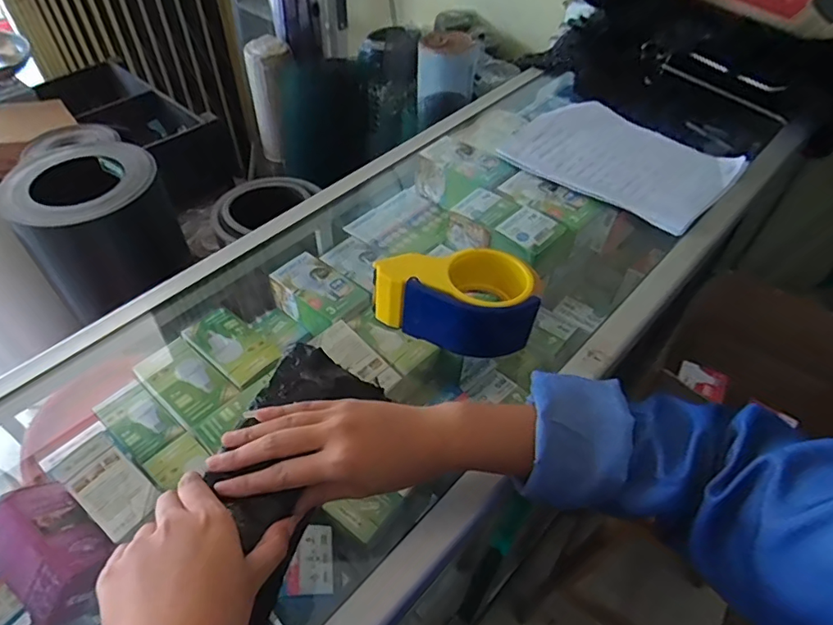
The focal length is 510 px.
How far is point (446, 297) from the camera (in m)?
0.428
